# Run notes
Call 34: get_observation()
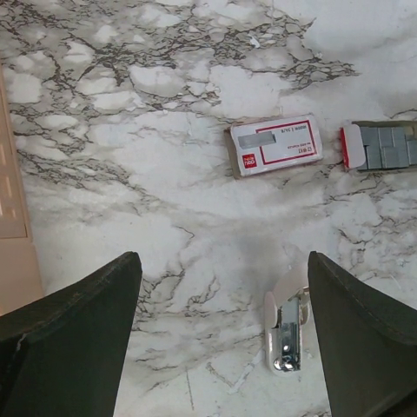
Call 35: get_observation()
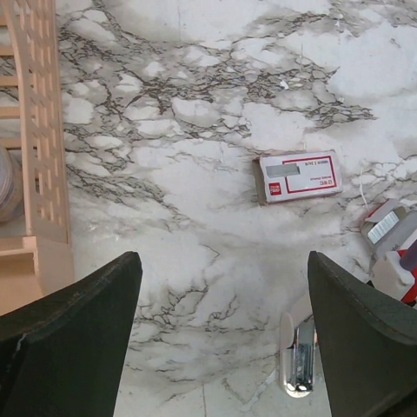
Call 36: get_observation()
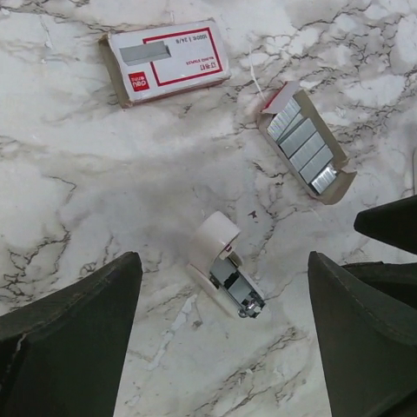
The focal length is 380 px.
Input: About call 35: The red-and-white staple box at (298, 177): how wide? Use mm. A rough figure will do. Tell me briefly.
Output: Probably around 37mm.
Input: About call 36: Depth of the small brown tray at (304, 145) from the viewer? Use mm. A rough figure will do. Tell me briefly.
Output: Approximately 278mm.
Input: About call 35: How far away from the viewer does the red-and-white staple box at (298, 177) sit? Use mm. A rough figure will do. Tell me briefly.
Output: Approximately 305mm.
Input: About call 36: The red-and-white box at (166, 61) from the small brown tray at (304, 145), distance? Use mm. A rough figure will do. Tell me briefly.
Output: Roughly 116mm.
